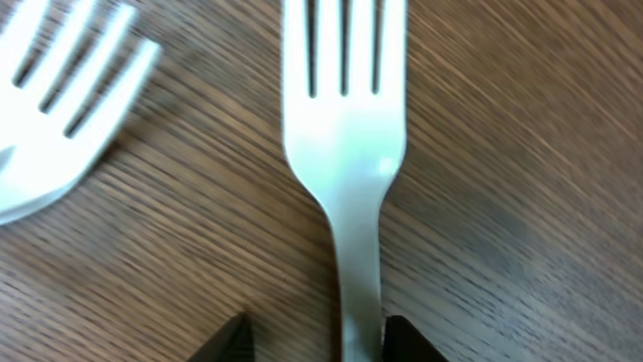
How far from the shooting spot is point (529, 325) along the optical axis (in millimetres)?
111

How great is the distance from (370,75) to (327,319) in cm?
6.1

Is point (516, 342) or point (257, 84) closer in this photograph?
point (257, 84)

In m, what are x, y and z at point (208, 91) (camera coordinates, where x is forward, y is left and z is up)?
(0.088, 0.025, 0.020)

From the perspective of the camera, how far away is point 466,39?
9.5 centimetres

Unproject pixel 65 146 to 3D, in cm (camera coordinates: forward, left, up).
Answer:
(8.4, 5.4, 0.7)

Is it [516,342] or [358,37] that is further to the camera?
[516,342]

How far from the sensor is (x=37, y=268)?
8.9 centimetres

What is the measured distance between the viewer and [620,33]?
10.0 cm

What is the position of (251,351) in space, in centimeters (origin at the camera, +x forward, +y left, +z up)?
(9.5, 1.7, -4.1)

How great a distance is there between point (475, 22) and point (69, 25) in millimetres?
89

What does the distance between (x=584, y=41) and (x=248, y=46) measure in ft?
0.271

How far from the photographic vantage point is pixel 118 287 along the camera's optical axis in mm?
92

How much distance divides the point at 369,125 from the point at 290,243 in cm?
3.4

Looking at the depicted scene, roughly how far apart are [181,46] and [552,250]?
10.7cm

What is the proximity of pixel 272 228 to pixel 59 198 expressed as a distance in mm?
47

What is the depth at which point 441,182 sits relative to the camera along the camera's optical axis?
99mm

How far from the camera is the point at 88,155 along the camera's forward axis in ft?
0.279

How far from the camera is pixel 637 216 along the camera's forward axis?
110mm

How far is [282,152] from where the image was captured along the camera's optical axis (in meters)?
0.093
